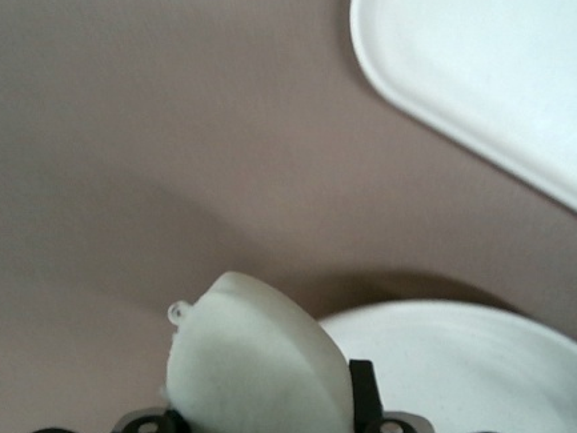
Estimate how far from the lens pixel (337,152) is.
About 19.7 cm.
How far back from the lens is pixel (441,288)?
About 20.5 cm.
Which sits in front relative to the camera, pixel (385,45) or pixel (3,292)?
Pixel (385,45).
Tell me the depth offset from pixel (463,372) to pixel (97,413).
About 5.4 cm.
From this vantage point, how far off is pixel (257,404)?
About 11.8 cm.
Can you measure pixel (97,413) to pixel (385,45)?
About 19.7 cm.
